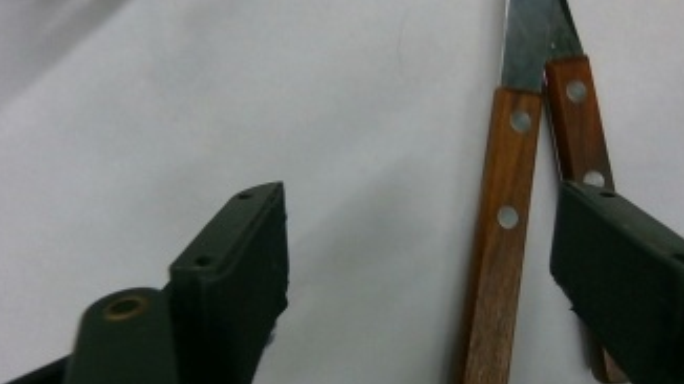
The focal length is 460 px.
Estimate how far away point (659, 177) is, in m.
0.141
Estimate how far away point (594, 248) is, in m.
0.085
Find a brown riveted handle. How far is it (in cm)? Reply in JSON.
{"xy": [508, 177], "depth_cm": 13.1}
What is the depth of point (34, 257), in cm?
13.8
